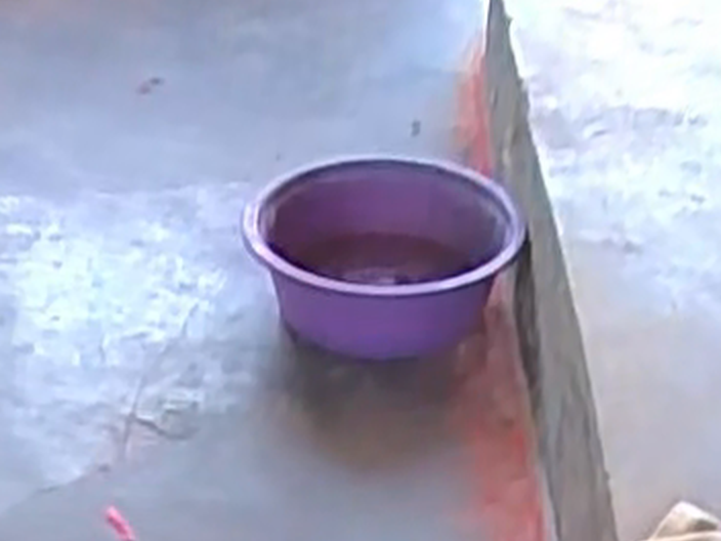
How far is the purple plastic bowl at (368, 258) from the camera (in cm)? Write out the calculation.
Edges: (242, 235), (526, 235)
True span ≈ 28.8 cm
Apparent span = 526 - 242 = 284 px
Focal length ≈ 1350 px
Depth = focal length * true span / apparent span = 1350 * 28.8 / 284 = 136.9 cm
